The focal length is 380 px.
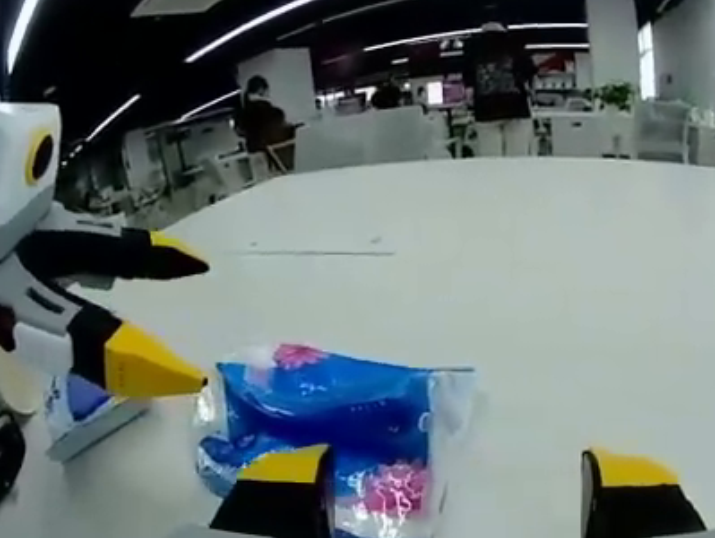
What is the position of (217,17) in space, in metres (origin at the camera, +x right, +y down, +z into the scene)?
(-1.991, -3.102, 3.777)

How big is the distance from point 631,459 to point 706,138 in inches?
120.93

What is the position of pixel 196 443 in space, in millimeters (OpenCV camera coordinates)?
(-105, 102, 199)

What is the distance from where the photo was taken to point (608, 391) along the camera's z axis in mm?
159

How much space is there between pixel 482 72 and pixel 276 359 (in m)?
2.54

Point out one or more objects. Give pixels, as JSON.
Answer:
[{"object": "small blue-and-white box", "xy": [86, 413]}]

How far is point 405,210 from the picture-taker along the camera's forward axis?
53.9 cm

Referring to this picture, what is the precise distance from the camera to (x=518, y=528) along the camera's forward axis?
0.11 m

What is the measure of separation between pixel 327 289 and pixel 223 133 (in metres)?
6.05

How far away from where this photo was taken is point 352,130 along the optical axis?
3.791 ft

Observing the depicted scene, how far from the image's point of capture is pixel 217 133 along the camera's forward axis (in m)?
5.51

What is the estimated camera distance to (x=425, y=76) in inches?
122.89

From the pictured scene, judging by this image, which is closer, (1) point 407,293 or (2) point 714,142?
(1) point 407,293

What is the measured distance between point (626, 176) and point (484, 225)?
36.7 cm

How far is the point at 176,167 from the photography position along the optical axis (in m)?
5.24

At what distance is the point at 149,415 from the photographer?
9.13 inches

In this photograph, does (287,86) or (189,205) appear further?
(287,86)
